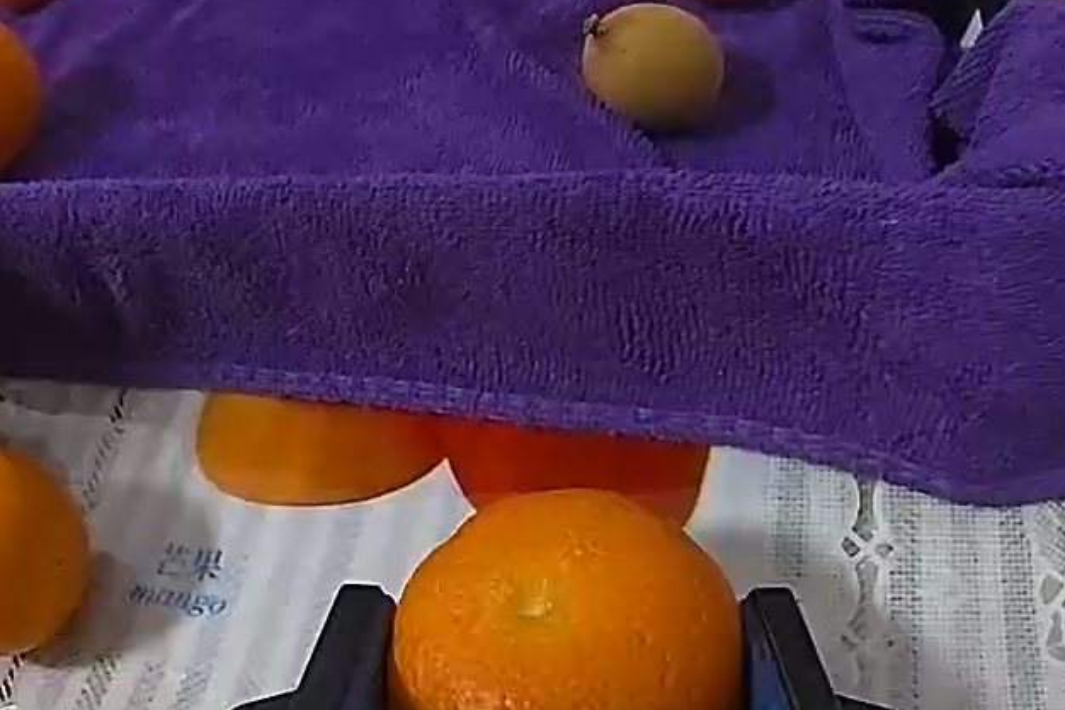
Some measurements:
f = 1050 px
In a depth map coloured red for near and blue for far, would the small brownish-green fruit located at 652,62 be bluer than the large orange located at 567,646?
Yes.

If y coordinates were measured upward from the bottom edge of the photo, which of the large orange located at 567,646 or the small brownish-green fruit located at 652,62 would have the smaller y?
The large orange.

